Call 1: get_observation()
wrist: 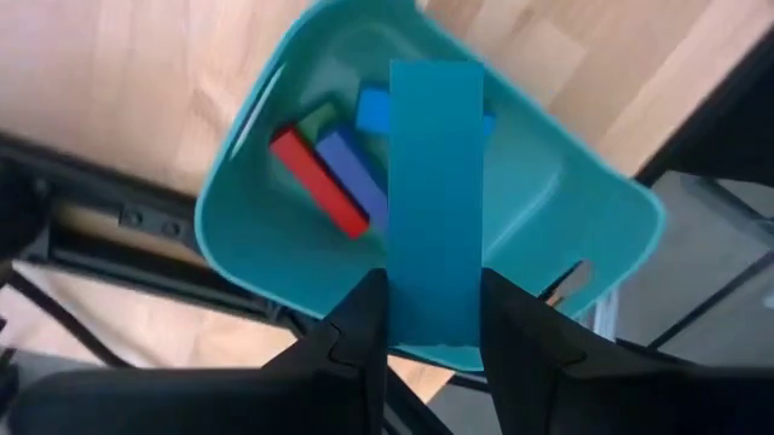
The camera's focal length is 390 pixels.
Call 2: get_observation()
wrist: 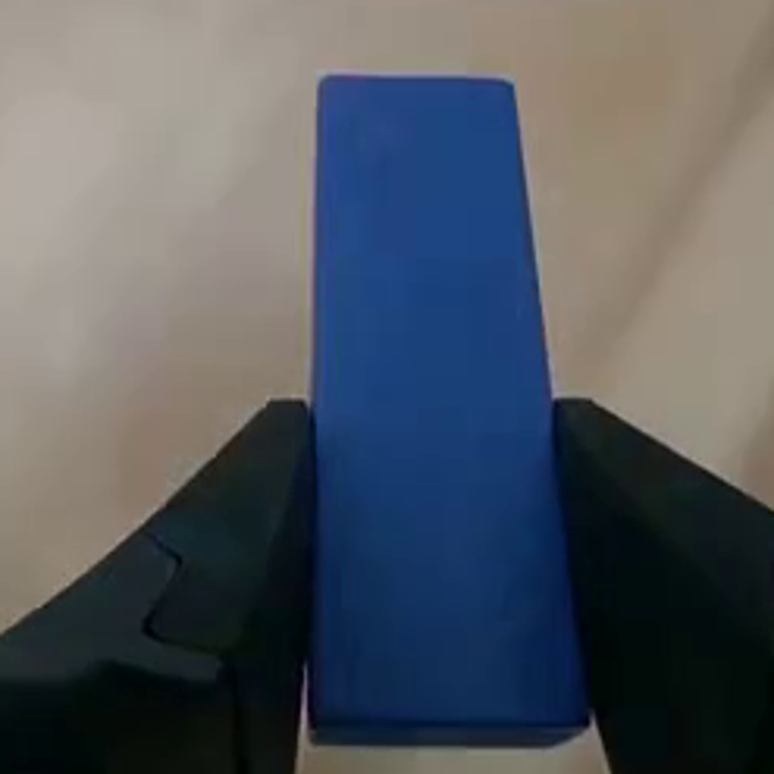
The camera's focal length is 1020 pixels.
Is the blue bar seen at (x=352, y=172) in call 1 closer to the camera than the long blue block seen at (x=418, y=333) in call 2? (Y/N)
N

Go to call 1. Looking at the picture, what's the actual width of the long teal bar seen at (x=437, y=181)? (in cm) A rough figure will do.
approximately 2 centimeters

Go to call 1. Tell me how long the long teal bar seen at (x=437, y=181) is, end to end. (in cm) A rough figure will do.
approximately 7 centimeters

